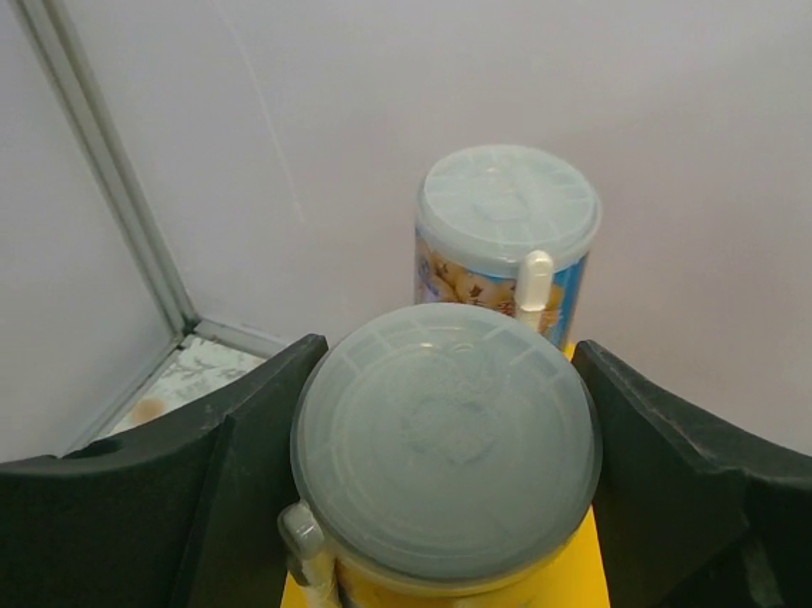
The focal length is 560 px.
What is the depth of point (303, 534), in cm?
9.9
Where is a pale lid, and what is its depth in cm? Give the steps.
Position in the image: (444, 445)
Edge pixels: (292, 443), (599, 443)
Apparent size = 599 - 292 = 307 px
True size ≈ 6.2 cm
Depth = focal length × true size / apparent size = 560 × 6.2 / 307 = 11.3 cm
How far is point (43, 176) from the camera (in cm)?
55.7
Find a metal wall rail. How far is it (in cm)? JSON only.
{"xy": [100, 174], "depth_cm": 61.1}
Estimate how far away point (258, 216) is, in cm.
60.8
